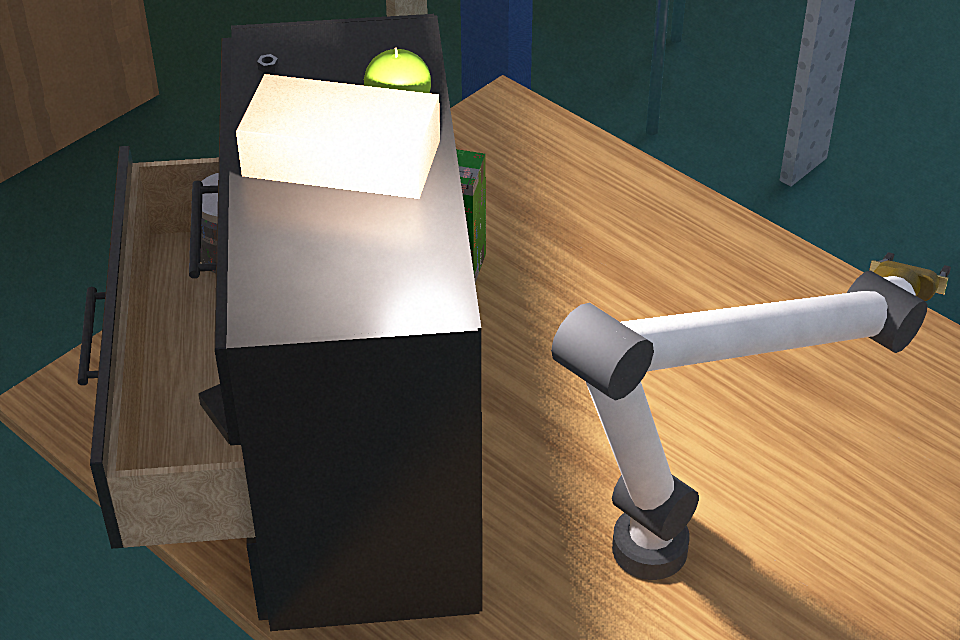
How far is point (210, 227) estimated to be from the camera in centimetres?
190.1

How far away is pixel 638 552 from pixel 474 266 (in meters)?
0.498

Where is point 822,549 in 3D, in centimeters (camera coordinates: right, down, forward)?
(38.2, 25.6, 185.2)

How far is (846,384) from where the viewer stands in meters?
2.034

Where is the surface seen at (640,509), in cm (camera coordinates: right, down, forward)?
(17.0, 20.1, 176.2)

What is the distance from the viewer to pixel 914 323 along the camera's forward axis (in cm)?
177.4

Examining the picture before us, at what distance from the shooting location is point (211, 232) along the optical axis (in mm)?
1905

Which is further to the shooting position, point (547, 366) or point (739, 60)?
point (739, 60)

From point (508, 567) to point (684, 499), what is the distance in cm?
21.8

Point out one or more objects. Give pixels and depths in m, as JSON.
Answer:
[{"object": "box", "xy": [339, 136], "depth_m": 1.602}]

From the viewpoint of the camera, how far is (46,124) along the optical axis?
3743 millimetres

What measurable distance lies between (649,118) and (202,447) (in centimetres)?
224.7

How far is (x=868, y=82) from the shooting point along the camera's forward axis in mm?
3991

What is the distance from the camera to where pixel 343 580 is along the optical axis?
1727mm

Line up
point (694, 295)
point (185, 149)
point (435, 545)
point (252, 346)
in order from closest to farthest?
1. point (252, 346)
2. point (435, 545)
3. point (694, 295)
4. point (185, 149)

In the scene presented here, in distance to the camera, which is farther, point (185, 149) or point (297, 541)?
point (185, 149)

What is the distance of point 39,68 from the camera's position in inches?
143.66

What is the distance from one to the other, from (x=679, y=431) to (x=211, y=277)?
0.584 m
